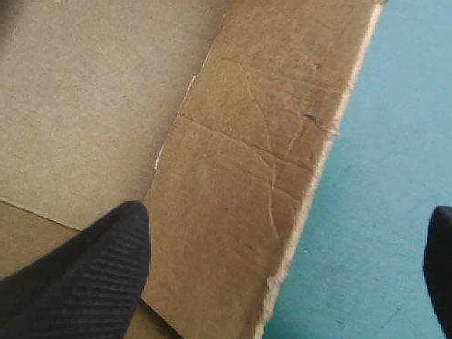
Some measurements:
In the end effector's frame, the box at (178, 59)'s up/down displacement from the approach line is 0.7 centimeters up.
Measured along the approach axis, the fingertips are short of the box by 17.6 centimeters.
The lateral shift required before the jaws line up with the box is 6.8 centimeters to the left.
